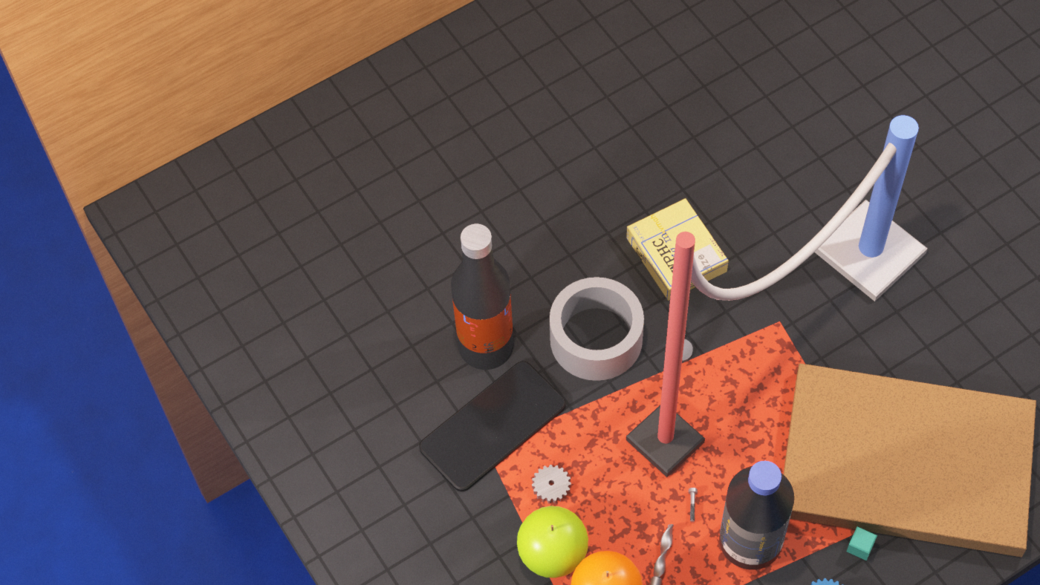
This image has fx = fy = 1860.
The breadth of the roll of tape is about ten centimetres.
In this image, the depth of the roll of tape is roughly two hundred two centimetres.
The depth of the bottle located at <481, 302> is one hundred eighty-eight centimetres.
